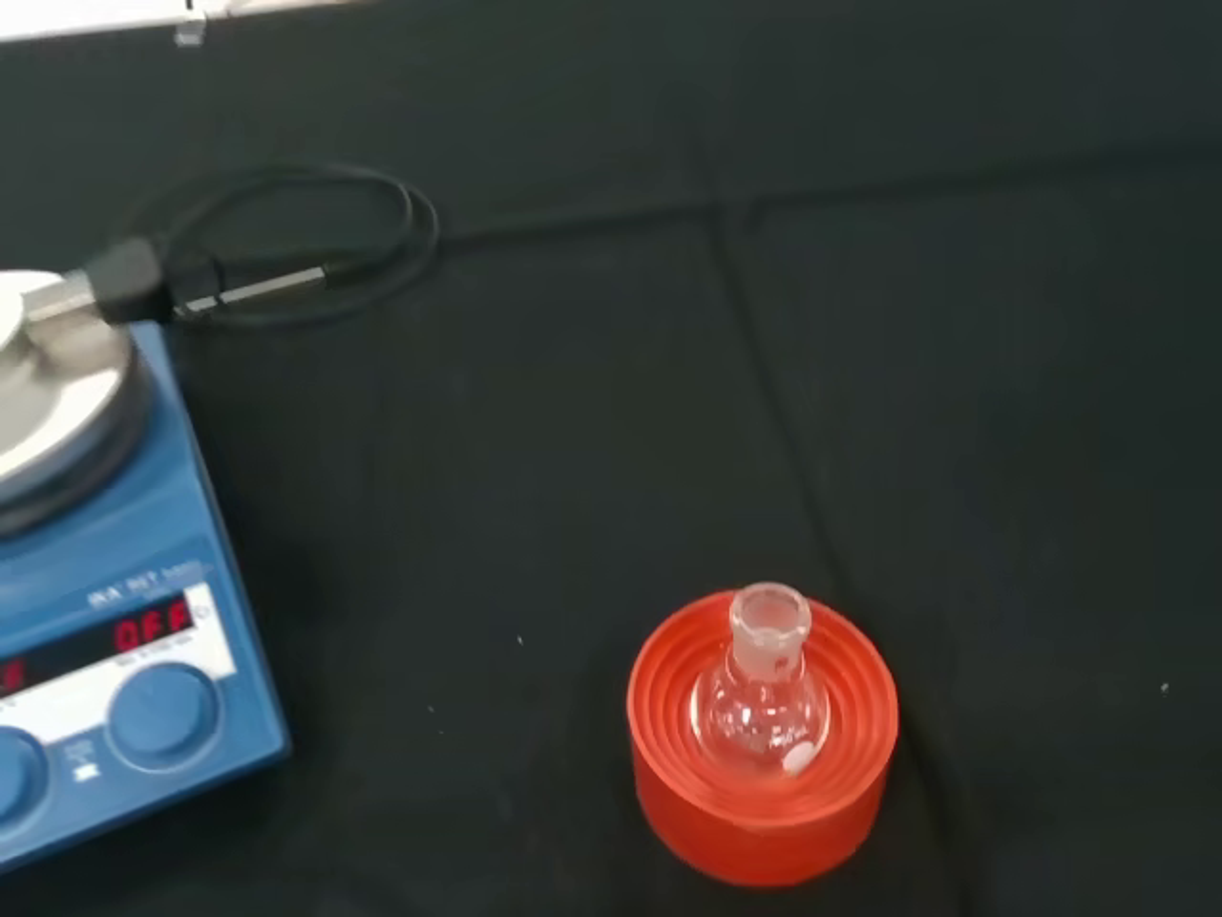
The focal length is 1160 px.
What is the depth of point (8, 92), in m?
0.833
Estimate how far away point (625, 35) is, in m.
0.849
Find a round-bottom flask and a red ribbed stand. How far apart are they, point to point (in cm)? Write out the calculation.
Round-bottom flask: at (760, 700), depth ≈ 40.1 cm
Red ribbed stand: at (762, 774), depth ≈ 40.6 cm
Gap across the image ≈ 2.7 cm
Depth gap = 40.6 − 40.1 = 0.5 cm
Total distance = √(gap across the image² + depth gap²) = √(2.7² + 0.5²) = 2.7 cm
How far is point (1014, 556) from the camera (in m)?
0.511
